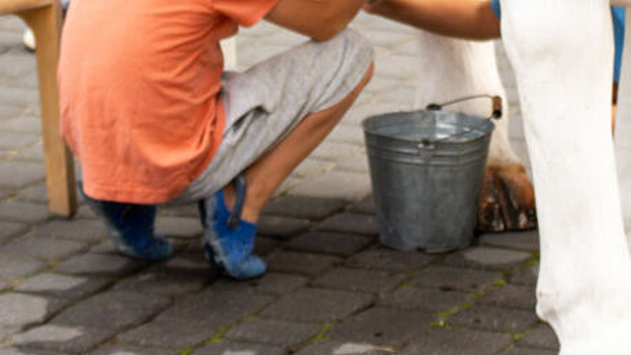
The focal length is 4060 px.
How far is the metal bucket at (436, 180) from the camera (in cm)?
847.9
